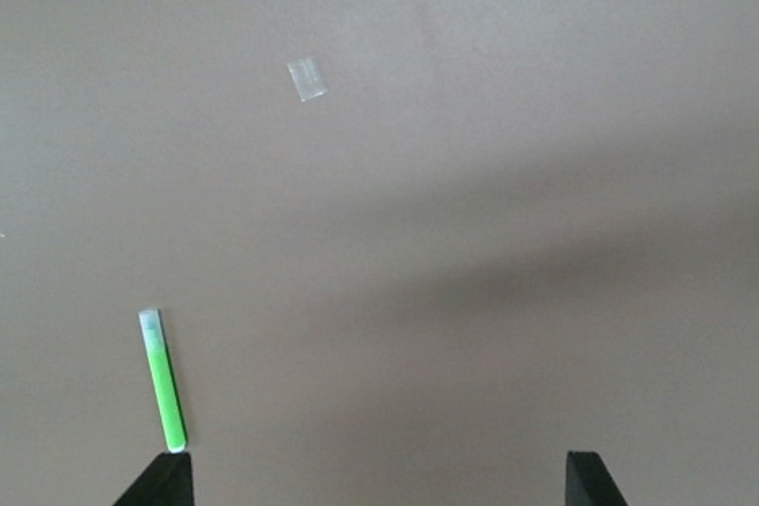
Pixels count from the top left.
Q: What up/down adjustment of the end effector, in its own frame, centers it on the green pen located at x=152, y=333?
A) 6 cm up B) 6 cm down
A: B
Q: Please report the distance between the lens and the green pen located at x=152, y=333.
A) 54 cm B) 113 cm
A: A
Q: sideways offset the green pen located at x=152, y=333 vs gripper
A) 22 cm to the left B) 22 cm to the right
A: A
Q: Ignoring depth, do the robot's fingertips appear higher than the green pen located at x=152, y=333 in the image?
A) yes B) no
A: B
